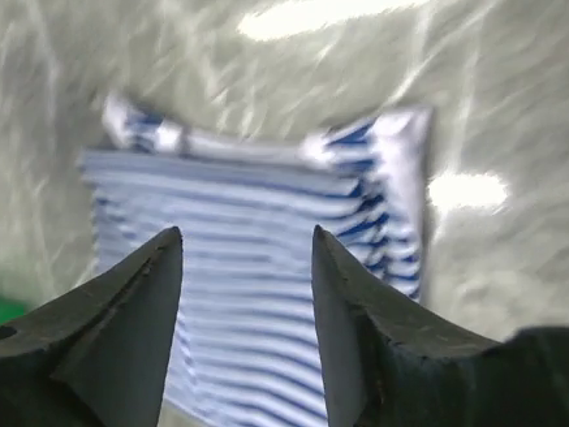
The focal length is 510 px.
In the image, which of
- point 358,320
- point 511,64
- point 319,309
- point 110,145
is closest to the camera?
point 358,320

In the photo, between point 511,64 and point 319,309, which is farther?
point 511,64

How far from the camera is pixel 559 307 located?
20.4cm

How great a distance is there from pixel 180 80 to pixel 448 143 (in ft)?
0.46

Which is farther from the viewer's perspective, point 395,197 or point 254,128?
point 254,128

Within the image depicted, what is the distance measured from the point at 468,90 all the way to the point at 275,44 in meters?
0.09

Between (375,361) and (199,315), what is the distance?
270 mm

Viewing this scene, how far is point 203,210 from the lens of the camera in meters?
0.29

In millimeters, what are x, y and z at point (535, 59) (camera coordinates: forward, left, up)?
(173, -86, 53)

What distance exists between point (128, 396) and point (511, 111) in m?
0.16

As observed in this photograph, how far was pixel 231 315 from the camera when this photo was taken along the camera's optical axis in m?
0.31

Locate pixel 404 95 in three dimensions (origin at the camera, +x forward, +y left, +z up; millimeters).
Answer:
(203, -48, 47)

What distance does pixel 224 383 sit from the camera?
0.34 metres

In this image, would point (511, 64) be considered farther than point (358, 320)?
Yes

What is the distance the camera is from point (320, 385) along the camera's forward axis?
11.47 inches

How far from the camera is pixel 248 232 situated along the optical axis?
279 mm

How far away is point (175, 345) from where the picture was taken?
1.158 ft

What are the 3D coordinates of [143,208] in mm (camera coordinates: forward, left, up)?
(310, 86, 3)

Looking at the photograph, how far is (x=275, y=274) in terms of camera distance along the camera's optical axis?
279mm

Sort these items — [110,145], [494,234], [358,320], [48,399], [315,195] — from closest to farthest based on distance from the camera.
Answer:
[48,399] < [358,320] < [494,234] < [315,195] < [110,145]

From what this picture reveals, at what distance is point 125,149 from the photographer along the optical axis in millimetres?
305

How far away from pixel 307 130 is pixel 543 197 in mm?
99

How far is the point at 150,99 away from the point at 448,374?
259 millimetres
